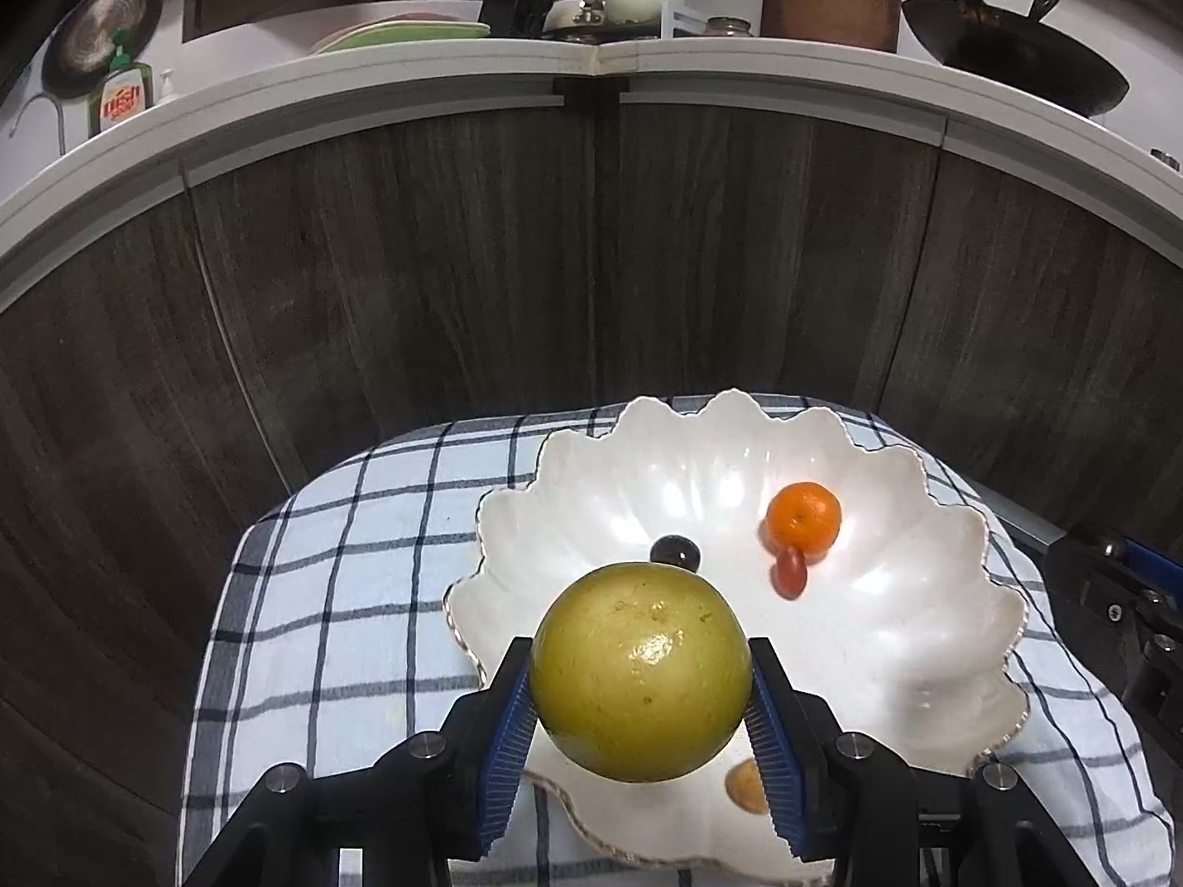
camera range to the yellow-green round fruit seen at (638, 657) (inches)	3.4
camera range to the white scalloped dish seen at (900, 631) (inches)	10.3
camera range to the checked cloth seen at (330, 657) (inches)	9.8
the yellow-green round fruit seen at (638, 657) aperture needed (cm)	4.2
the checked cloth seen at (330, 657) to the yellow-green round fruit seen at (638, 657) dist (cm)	24.8
